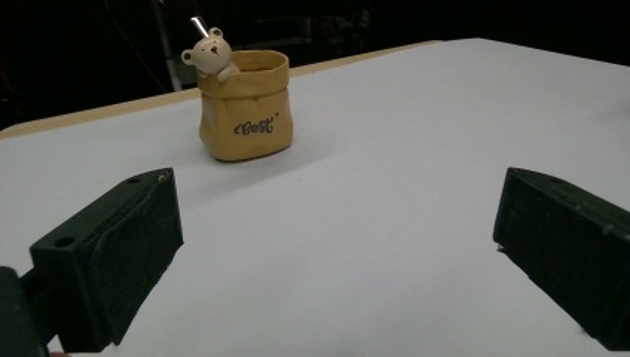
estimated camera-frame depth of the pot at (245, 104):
255 mm
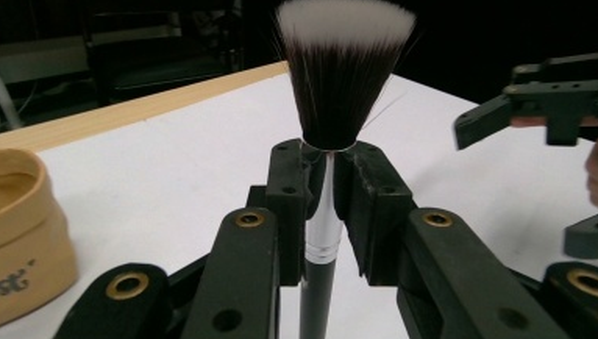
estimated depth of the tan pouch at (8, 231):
170 mm
